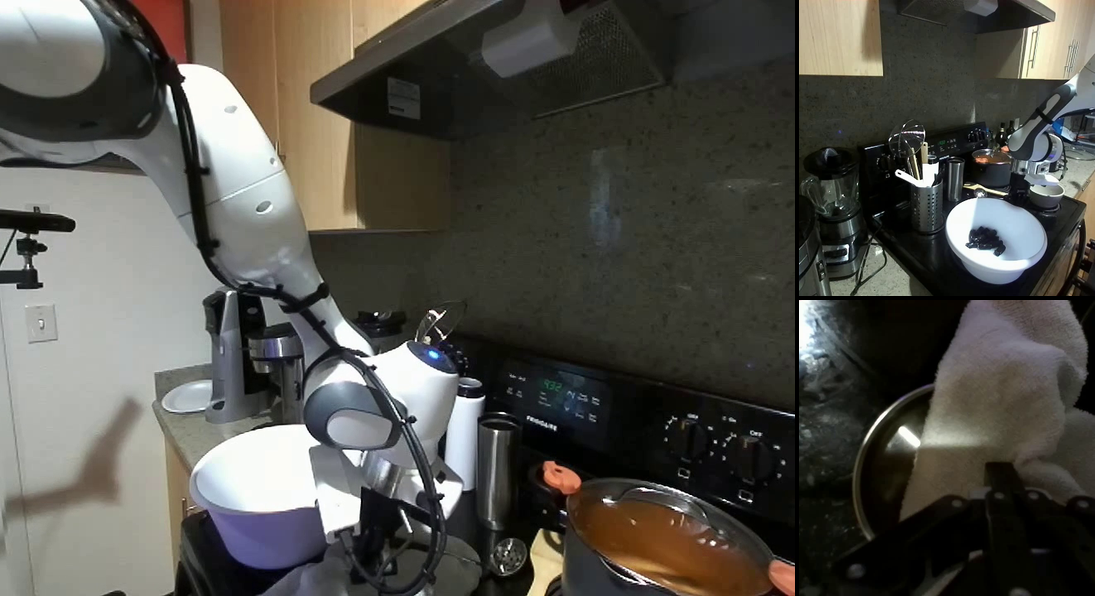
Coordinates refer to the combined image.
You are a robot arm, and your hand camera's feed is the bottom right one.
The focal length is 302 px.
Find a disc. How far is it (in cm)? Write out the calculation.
Location: (883, 477)
Endpoints: (864, 533), (904, 395)
Span in pixels = √((904 - 864)² + (533 - 395)²) = 144 px
True span ≈ 8.6 cm
Depth = focal length × true span / span in pixels = 302 × 8.6 / 144 = 18.0 cm
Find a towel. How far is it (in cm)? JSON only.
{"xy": [990, 403], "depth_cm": 15.7}
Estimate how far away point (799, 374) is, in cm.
17.2
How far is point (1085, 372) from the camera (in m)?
0.18
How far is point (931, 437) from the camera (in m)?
0.17
